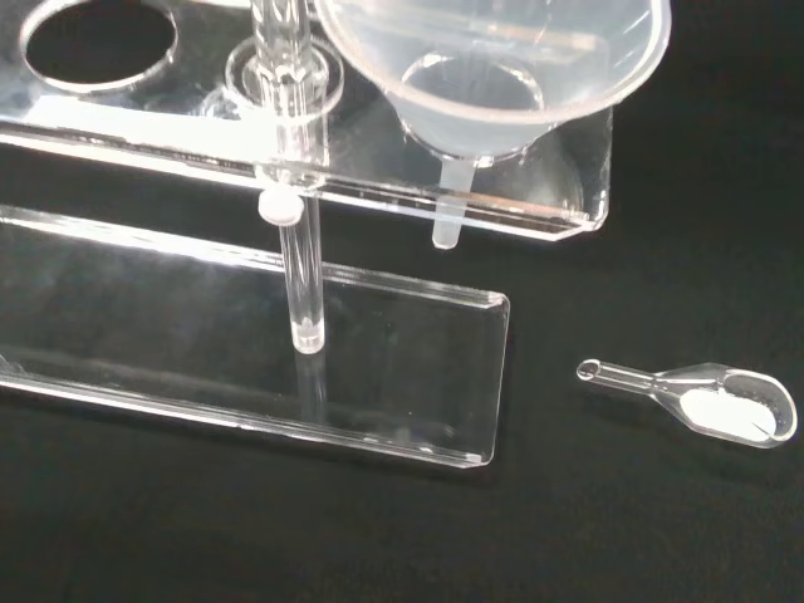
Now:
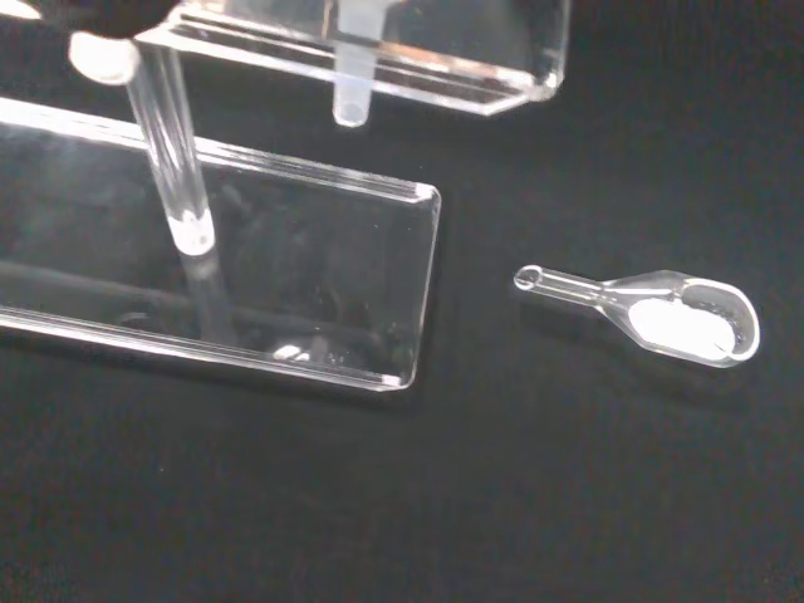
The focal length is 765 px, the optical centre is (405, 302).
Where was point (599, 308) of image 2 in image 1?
[653, 396]
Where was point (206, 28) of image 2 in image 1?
[361, 190]
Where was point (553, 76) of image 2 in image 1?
[600, 213]
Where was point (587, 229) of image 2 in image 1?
[638, 328]
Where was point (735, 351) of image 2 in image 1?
[777, 433]
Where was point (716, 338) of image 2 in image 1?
[759, 422]
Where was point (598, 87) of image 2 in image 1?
[641, 208]
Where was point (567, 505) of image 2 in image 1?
[632, 569]
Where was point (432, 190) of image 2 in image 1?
[502, 297]
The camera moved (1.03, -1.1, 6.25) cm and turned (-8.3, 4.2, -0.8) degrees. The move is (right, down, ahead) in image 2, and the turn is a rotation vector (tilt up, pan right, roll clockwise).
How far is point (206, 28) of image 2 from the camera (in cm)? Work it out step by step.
In image 1: (361, 190)
Lens distortion: small
Corrected for the turn = (361, 190) rotated by (8.3, -4.2, 0.8) degrees = (304, 71)
Parallax in x = 304 − 206 = 98 px
Pixels from centre = 304 − 405 = -101 px
Depth = (focal length × move right − pixels from centre × move ahead) / parallax = (765 × 1.03 − (-101) × 6.25) / 98 = (787.95 − (-631.25)) / 98 = 1419.2 / 98 = 14.5 cm
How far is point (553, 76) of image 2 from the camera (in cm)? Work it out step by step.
In image 1: (600, 213)
Lens distortion: small
Corrected for the turn = (600, 213) rotated by (8.3, -4.2, 0.8) degrees = (548, 103)
Parallax in y = 103 − 76 = 27 px
Pixels from centre = 103 − 302 = -199 px
Depth = (focal length × move down − pixels from centre × move ahead) / parallax = (765 × (-1.1) − (-199) × 6.25) / 27 = (-841.5 − (-1243.75)) / 27 = 402.25 / 27 = 14.9 cm
